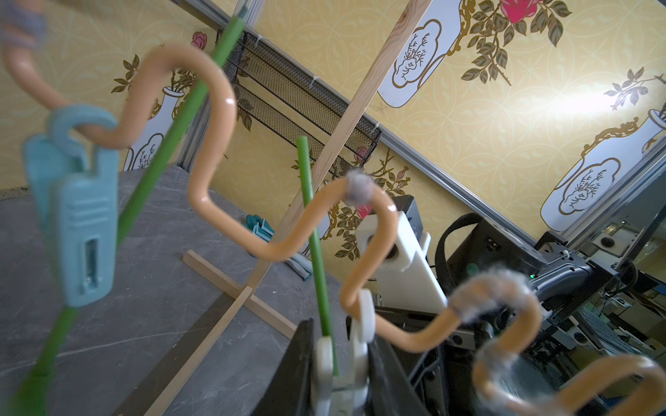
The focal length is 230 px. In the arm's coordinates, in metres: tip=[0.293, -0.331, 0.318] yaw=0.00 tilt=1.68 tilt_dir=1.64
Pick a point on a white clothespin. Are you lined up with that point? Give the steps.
White clothespin: pixel (326, 364)
Where the gripper would land if it went straight down: (334, 332)
Error right in the image ≈ -0.007 m
Error up in the image ≈ -0.019 m
Image right, in the arm's axes = (cos(yaw), sin(yaw)) = (cos(0.00), sin(0.00)) = (1.000, 0.000)
Image up, in the arm's axes = (-sin(yaw), cos(yaw)) = (0.000, 1.000)
Move = error right × image right + error up × image up = -0.007 × (1.000, 0.000) + (-0.019) × (0.000, 1.000) = (-0.007, -0.019) m
New position = tip + move = (0.293, -0.331) + (-0.007, -0.019) = (0.286, -0.350) m
Length of the move = √((-0.007)² + (-0.019)²) = 0.02025 m
Lined up (within 0.02 m)? 0.02025 ≥ 0.02, so no
